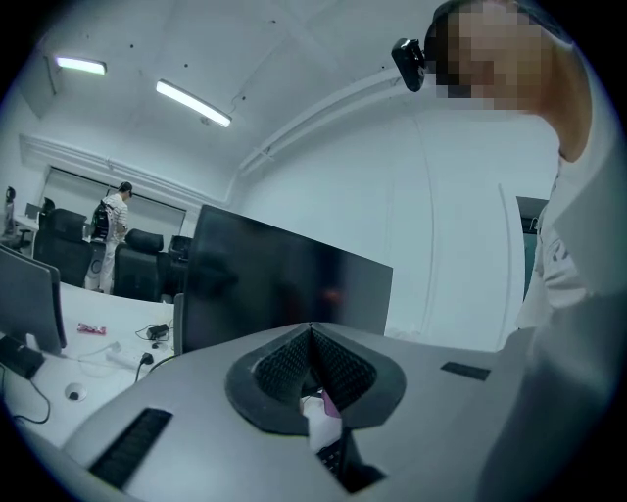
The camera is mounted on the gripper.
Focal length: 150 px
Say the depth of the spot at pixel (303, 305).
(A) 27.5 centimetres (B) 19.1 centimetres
A
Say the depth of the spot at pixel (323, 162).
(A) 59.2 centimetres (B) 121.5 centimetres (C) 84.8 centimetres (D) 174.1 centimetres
D
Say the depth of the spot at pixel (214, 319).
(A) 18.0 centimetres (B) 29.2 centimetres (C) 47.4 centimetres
A
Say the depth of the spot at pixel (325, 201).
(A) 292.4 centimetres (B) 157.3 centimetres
B
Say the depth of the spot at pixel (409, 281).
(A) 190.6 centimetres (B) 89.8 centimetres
B
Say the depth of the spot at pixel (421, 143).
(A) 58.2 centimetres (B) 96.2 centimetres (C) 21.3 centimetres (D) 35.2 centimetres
B
